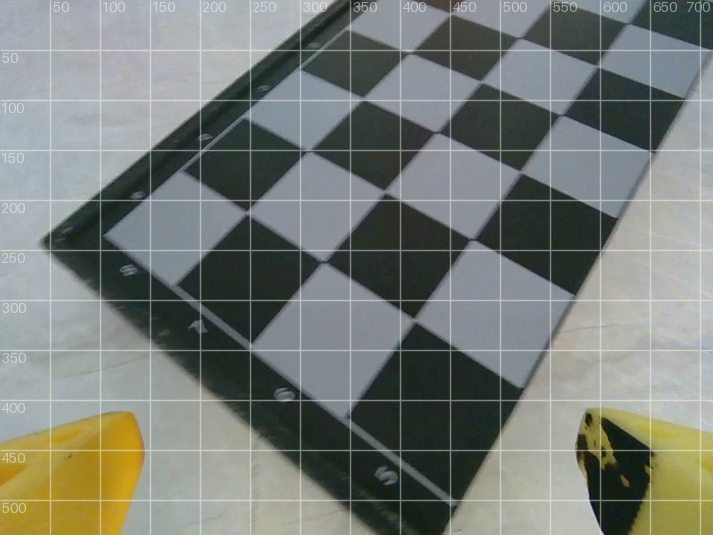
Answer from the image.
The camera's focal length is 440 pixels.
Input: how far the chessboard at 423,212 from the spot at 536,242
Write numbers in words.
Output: forty-three millimetres
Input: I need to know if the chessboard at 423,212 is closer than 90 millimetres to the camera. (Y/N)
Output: N
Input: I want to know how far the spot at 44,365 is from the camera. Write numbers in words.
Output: one hundred ninety-three millimetres
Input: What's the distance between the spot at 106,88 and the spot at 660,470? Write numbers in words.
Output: three hundred thirty-five millimetres
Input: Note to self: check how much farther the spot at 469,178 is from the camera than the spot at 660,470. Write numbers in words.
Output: one hundred ten millimetres
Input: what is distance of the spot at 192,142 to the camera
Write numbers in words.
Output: one hundred ninety-seven millimetres
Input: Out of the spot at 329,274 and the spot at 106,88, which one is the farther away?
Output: the spot at 106,88
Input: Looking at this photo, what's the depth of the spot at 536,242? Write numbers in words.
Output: one hundred sixty-three millimetres
